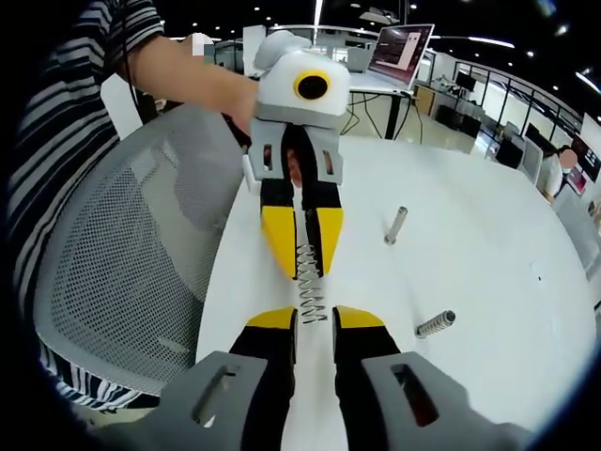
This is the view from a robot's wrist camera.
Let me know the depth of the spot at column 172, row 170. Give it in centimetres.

It's roughly 22.9 cm from the lens.

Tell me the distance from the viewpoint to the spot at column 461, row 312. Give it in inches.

Approximately 6.8 in.

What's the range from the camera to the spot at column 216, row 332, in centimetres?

Close to 16.8 cm.

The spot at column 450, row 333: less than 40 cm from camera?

yes

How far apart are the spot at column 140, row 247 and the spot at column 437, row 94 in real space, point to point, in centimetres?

~543.9 cm

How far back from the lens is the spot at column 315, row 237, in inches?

About 5.4 in from the camera.

